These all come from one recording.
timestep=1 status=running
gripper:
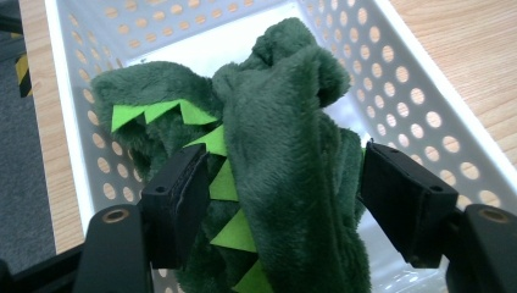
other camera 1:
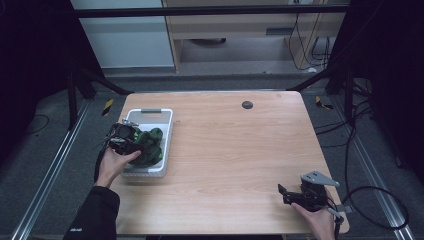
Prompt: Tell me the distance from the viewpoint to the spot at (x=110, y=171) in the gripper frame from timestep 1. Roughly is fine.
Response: 136 mm

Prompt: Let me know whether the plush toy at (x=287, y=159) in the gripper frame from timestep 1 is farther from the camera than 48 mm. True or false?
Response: true

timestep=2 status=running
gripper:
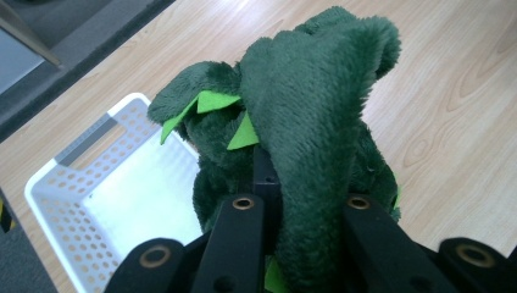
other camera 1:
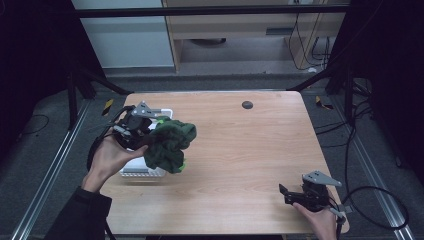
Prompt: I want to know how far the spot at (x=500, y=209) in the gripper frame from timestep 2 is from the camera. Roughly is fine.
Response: 292 mm

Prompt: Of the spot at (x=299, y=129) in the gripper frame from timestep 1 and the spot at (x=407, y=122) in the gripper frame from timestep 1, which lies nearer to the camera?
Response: the spot at (x=299, y=129) in the gripper frame from timestep 1

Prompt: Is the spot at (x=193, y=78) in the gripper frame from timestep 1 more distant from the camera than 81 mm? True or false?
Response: true

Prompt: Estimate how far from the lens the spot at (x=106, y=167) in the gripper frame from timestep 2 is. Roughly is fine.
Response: 357 mm

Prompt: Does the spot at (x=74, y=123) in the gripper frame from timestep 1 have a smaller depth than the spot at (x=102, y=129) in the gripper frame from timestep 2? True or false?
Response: true

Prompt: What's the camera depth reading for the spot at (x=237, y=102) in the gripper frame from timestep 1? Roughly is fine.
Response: 98 mm

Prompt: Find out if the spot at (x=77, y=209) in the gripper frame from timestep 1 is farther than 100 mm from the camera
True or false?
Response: true

